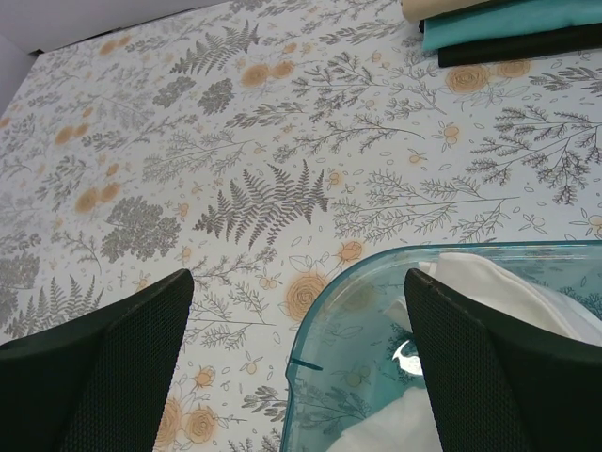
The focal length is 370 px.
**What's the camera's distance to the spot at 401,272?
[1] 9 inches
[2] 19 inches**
1

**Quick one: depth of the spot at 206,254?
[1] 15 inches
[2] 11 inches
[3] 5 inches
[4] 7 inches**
1

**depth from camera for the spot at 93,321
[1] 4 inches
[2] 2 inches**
1

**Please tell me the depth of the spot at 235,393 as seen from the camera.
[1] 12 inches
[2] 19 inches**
1

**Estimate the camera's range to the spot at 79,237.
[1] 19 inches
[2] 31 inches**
1

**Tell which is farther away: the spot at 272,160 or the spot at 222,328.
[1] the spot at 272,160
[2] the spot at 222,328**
1

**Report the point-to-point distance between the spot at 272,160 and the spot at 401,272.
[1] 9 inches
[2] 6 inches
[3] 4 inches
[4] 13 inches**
1

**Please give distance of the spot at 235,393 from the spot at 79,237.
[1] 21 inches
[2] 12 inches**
2

